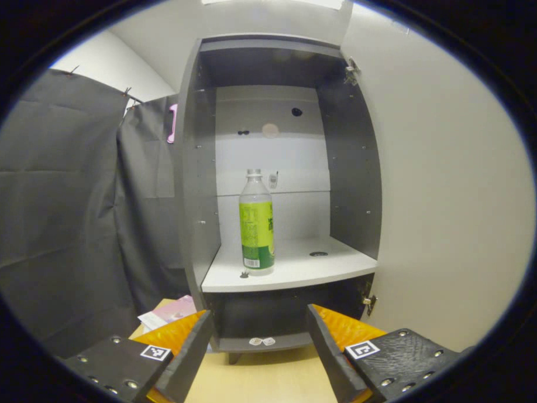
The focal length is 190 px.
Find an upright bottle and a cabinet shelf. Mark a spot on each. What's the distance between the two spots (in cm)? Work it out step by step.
Upright bottle: pixel (256, 225), depth ≈ 32.9 cm
Cabinet shelf: pixel (300, 272), depth ≈ 35.1 cm
Difference across the image ≈ 14.1 cm
Depth difference = 35.1 − 32.9 = 2.2 cm
Distance = √(difference across the image² + depth difference²) = √(14.1² + 2.2²) = 14.3 cm
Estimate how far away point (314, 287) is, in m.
0.619
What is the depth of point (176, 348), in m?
0.074
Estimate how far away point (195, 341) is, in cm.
8.7
